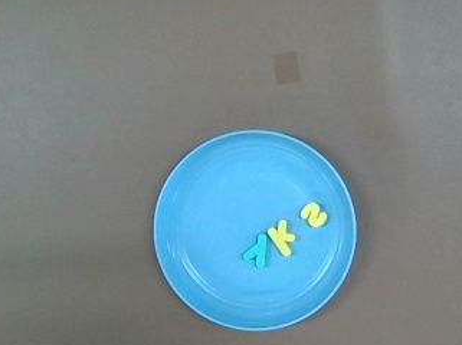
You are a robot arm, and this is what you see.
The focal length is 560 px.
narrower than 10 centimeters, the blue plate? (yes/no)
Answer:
No
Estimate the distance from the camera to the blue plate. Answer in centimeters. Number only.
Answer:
56
